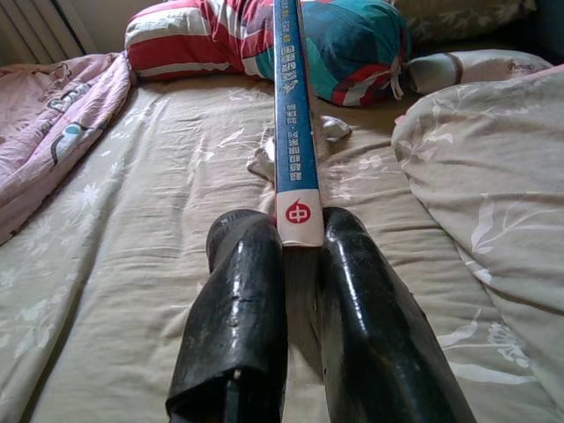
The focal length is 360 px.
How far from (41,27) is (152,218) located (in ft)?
4.12

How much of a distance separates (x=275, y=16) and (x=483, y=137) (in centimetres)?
41.3

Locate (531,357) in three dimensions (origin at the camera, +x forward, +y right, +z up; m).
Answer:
(0.319, 0.232, -0.134)

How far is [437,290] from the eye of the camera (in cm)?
41.4

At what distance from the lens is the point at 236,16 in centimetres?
87.6

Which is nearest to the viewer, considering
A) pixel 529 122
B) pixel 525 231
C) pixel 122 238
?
pixel 525 231

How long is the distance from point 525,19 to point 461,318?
812 millimetres

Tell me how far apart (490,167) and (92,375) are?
540 mm

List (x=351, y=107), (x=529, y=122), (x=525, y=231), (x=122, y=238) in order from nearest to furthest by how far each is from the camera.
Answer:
1. (x=525, y=231)
2. (x=529, y=122)
3. (x=122, y=238)
4. (x=351, y=107)

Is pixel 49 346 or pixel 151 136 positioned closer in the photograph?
pixel 49 346

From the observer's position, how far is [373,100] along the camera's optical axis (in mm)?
730

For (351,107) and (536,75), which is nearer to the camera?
(536,75)

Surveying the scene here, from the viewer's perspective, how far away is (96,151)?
2.717ft

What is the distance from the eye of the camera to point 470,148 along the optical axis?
46.2cm

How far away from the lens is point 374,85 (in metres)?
0.70

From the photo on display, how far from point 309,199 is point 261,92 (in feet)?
2.81

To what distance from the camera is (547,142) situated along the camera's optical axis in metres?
0.42

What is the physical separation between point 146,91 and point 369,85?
2.189ft

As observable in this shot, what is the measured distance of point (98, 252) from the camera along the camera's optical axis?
574 mm

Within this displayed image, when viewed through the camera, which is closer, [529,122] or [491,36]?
[529,122]

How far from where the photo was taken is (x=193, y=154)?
2.466 ft

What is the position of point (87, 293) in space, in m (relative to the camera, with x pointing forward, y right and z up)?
(0.513, -0.280, -0.122)

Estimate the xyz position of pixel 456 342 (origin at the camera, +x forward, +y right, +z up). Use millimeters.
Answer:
(363, 184, -137)
